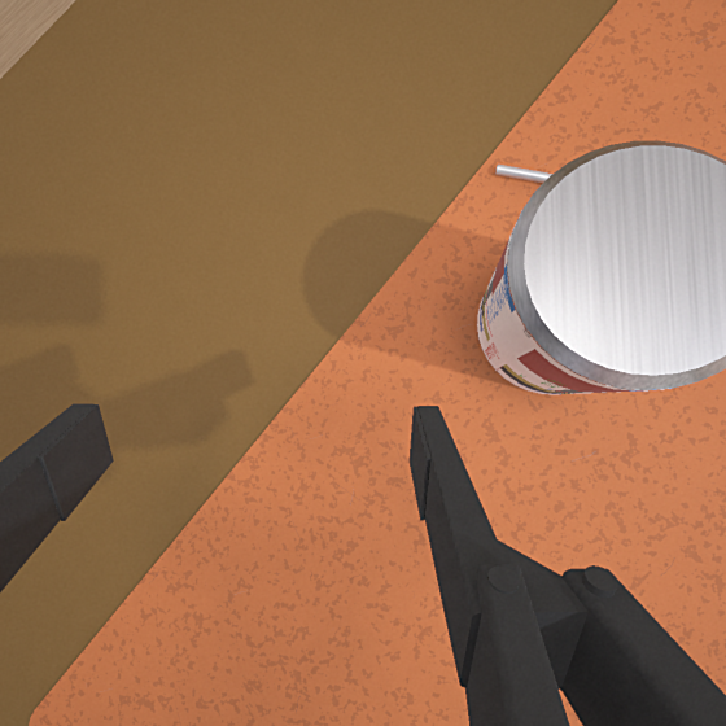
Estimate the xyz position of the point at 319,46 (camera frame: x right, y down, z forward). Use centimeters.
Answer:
(-2.7, -19.7, 26.8)

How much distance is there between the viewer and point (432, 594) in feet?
0.747

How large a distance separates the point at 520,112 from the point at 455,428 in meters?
0.181

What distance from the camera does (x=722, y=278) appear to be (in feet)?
0.385

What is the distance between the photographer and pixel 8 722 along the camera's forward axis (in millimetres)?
265

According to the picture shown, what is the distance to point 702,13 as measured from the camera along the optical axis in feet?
0.752

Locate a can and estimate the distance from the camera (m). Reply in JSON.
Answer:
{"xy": [613, 275], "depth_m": 0.122}

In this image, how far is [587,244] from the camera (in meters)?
0.124

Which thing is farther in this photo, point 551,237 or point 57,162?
point 57,162

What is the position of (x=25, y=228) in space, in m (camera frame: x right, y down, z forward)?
(-0.230, -0.091, 0.294)

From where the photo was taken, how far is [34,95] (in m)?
0.302

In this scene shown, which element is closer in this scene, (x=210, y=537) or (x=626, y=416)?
(x=626, y=416)

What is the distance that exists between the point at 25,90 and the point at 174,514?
313mm

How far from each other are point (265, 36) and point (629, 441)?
0.321 m

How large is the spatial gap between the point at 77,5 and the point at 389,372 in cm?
34.0

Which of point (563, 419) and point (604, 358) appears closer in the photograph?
point (604, 358)

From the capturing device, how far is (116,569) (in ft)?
0.858

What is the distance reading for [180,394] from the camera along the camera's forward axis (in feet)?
0.866
